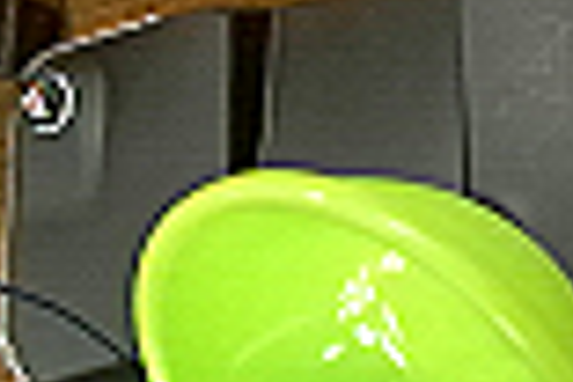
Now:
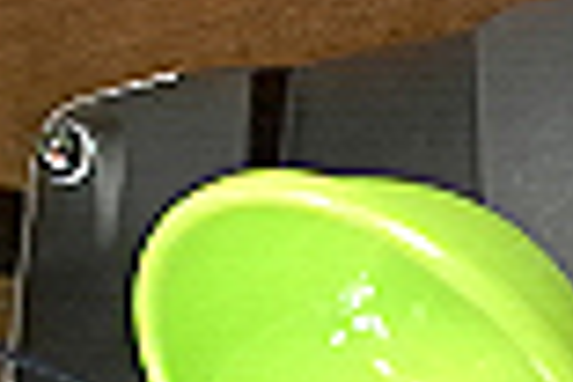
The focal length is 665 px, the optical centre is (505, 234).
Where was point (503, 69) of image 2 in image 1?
[486, 2]
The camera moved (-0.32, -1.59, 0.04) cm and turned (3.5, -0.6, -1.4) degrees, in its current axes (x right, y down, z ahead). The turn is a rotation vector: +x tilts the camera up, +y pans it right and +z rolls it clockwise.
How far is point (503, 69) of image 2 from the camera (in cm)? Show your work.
Same point in image 1: (486, 2)
Lens distortion: small
Without the rotation = (486, 2) rotated by (-3.5, 0.6, 1.4) degrees = (498, 46)
Parallax in y = 46 - 69 = -23 px
Pixels from centre = 46 - 234 = -188 px
Depth = (focal length · move down - pixels from centre · move ahead) / parallax = (665 · (-1.59) - (-188) · 0.04) / (-23) = (-1057.35 - (-7.52)) / (-23) = -1049.83 / (-23) = 45.6 cm
